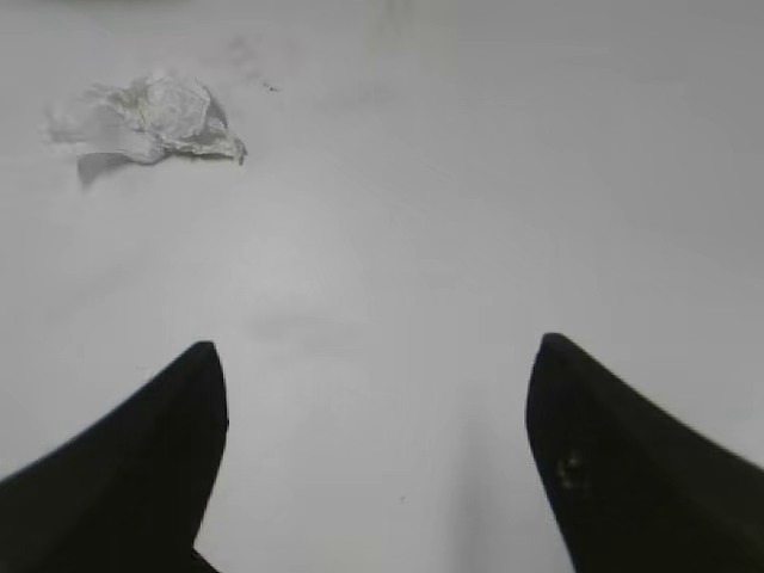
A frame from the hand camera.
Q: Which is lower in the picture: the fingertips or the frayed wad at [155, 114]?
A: The fingertips.
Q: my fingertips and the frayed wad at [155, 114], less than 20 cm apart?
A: No.
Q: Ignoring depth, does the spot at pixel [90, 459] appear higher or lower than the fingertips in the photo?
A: Lower.
